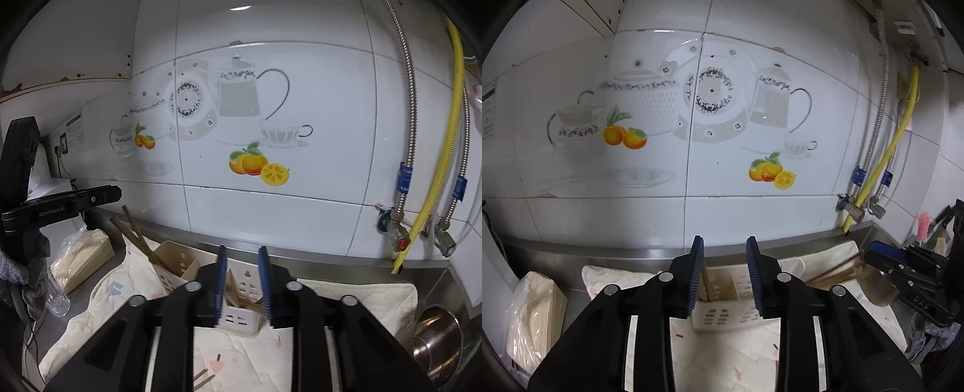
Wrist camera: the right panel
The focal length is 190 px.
Of the two, point 804,201 and point 813,48, the farther is point 804,201.
Between the cream utensil holder located at 723,314 and point 824,233, the nearer to the camera turns out to be the cream utensil holder located at 723,314.
The z-distance from the camera to point 740,315 is 251 millimeters.
The depth of point 805,215 is 393 millimeters.
The z-distance from the camera to point 784,267 is 307 millimeters.
From the lens, point 654,64 is about 185 millimeters away.
The straight-line distance between the cream utensil holder located at 723,314 and point 784,267 is 139 millimeters.
